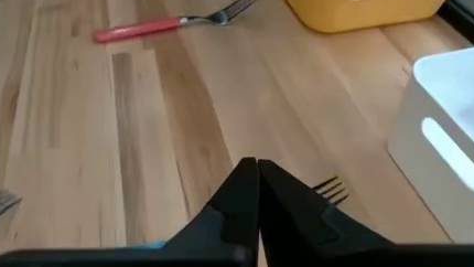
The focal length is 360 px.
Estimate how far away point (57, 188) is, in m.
0.272
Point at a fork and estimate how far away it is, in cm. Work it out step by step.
Position in the image: (224, 15)
Edges: (101, 43), (249, 5)
Span in pixels = sqrt((249 - 101)^2 + (43 - 5)^2) = 153 px
True span ≈ 18.5 cm
Depth = focal length * true span / span in pixels = 360 * 18.5 / 153 = 43.5 cm
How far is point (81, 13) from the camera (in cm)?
42.9
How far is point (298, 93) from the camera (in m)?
0.351
